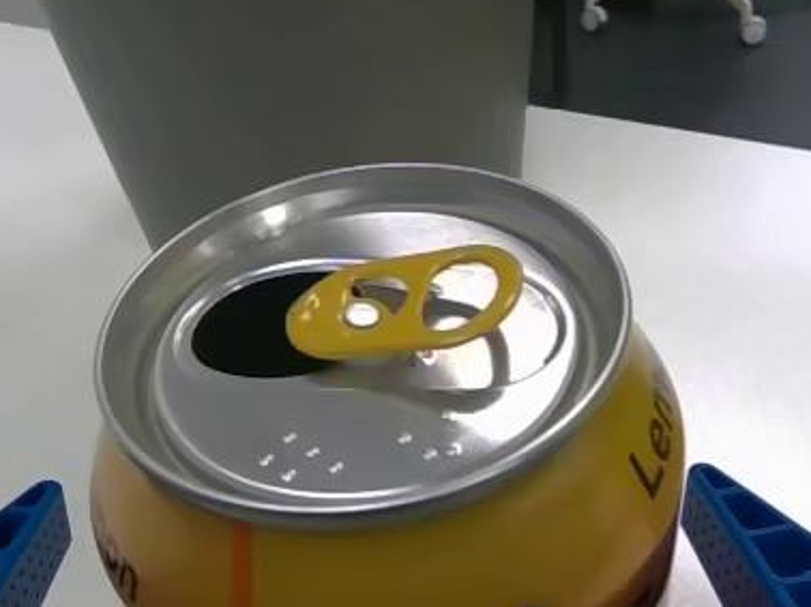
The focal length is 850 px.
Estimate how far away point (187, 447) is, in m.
0.079
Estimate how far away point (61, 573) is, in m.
0.215
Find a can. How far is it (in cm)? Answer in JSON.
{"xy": [408, 526], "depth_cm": 7.2}
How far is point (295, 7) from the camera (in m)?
0.230
